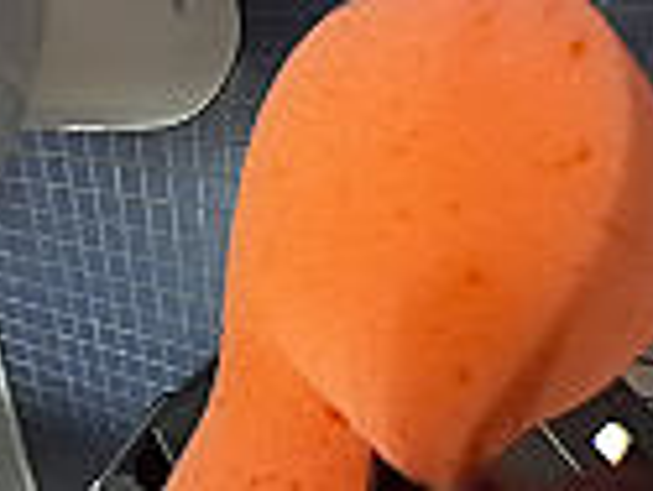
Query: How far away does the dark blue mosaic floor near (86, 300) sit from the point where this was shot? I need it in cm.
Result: About 86.1 centimetres.
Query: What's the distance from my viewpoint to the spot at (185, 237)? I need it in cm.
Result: About 71.6 centimetres.
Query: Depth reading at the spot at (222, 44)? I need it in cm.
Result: About 55.5 centimetres.
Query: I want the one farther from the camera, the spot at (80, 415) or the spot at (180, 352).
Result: The spot at (80, 415).
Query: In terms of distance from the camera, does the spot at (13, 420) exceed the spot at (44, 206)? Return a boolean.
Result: True
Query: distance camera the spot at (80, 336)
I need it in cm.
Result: About 90.4 centimetres.
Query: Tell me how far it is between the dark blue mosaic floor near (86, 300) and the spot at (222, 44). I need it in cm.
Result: About 56.1 centimetres.
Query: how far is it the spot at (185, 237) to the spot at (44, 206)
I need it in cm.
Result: About 30.2 centimetres.
